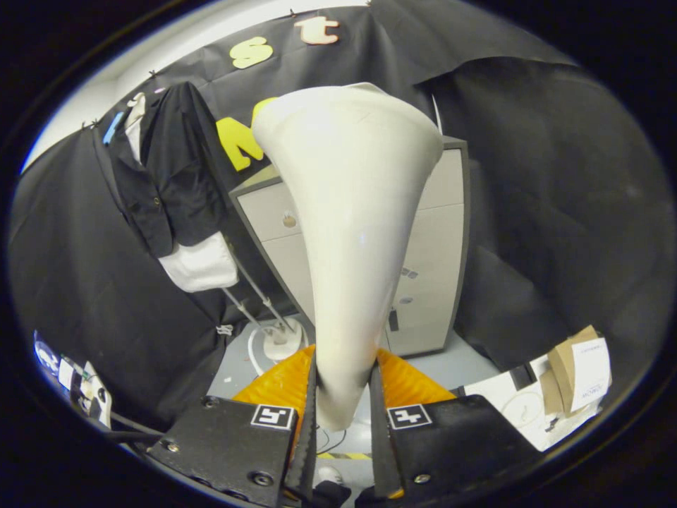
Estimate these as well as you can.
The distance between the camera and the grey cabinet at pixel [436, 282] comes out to 0.546 meters.
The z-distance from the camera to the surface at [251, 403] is 0.064 meters.
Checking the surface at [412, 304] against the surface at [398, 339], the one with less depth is the surface at [412, 304].
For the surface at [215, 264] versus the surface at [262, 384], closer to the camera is the surface at [262, 384].
